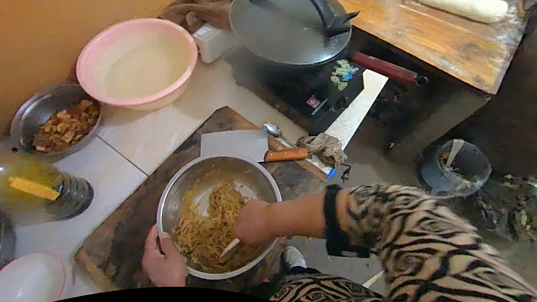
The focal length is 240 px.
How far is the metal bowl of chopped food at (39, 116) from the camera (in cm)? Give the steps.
Edge pixels: (10, 141), (93, 99)
True size: about 27.4 cm
Size in pixels = sqrt((93 - 10)^2 + (141 - 99)^2) = 93 px
Distance = focal length * true size / size in pixels = 240 * 27.4 / 93 = 70.7 cm
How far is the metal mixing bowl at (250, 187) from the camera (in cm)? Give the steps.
Edge pixels: (159, 200), (282, 200)
True size: about 29.0 cm
Size in pixels = 282 - 159 = 123 px
Distance = focal length * true size / size in pixels = 240 * 29.0 / 123 = 56.6 cm
